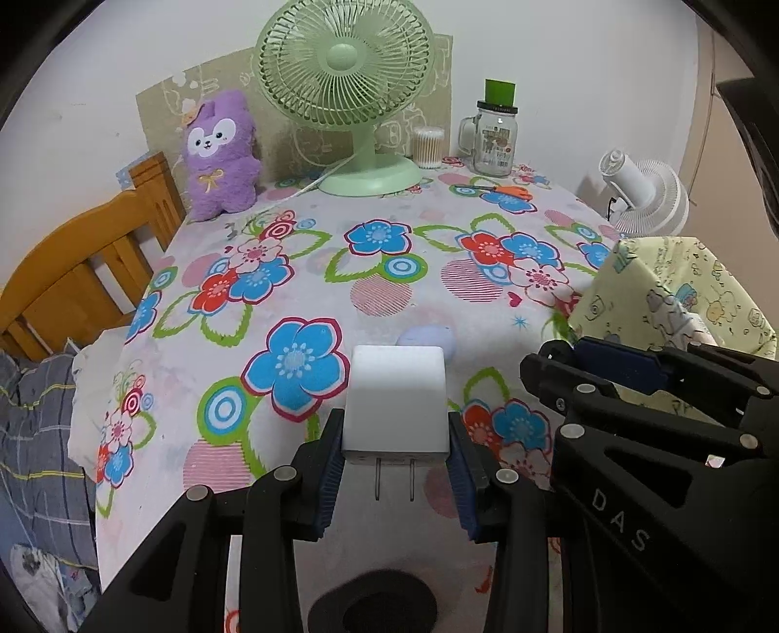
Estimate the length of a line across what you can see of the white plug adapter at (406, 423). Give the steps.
Actual span ≈ 3.8 cm
Opposite edges: (343, 423), (448, 423)
Apparent span = 448 − 343 = 105 px
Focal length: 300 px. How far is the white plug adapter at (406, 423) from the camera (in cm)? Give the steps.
Distance = focal length × actual span / apparent span = 300 × 3.8 / 105 = 10.9 cm
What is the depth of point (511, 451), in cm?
16.9
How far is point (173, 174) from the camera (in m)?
0.39
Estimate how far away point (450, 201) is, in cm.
38.3
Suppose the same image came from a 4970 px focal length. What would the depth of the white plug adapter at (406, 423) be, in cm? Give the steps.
Distance = focal length × actual span / apparent span = 4970 × 3.8 / 105 = 179.9 cm
